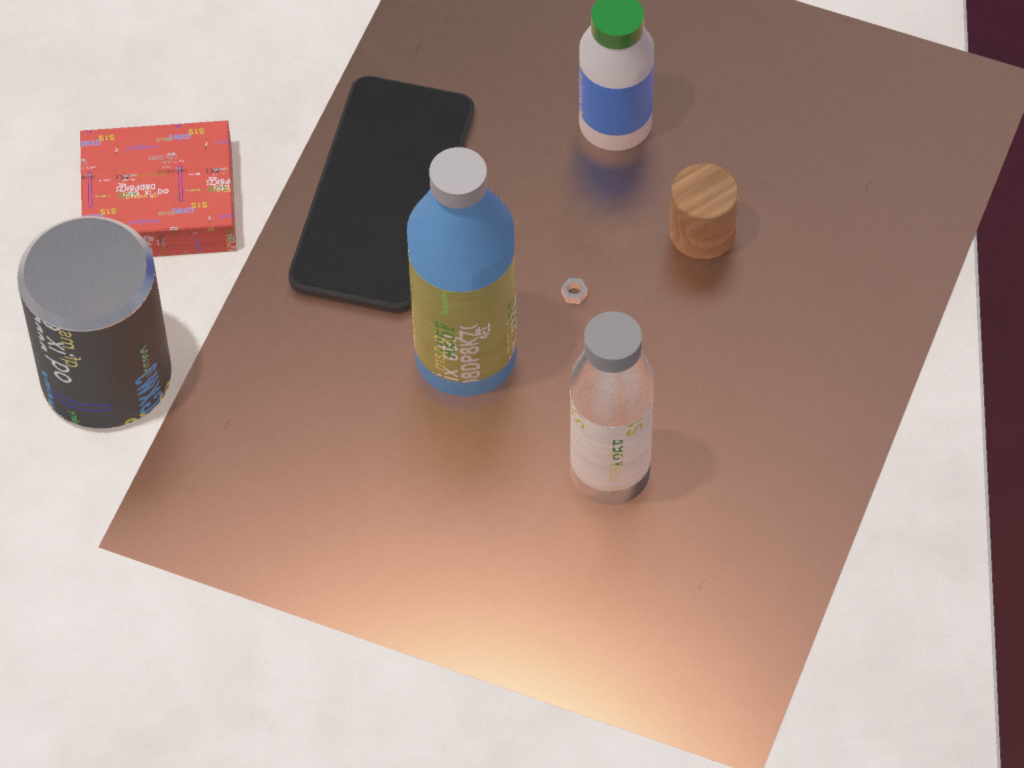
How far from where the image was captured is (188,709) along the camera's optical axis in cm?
199.1

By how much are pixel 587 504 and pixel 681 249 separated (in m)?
0.175

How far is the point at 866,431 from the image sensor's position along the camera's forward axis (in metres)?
2.076

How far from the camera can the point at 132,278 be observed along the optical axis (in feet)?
6.576

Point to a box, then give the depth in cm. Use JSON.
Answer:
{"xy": [163, 184], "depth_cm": 213.7}

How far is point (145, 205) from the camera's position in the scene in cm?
213.0

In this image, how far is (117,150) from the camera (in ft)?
7.054

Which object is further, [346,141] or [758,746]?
[346,141]

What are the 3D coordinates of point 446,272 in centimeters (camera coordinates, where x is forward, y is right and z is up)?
(198.6, -3.5, 5.9)

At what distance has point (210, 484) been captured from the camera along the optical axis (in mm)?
2063

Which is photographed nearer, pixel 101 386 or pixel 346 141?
pixel 101 386

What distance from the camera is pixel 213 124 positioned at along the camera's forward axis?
2.159 metres

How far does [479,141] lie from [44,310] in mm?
315

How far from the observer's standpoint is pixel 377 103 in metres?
2.189

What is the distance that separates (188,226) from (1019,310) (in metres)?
1.249

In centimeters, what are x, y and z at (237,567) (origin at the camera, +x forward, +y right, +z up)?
(203.5, -15.0, -10.0)

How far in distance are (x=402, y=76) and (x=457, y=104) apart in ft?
0.142

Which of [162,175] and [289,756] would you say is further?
[162,175]
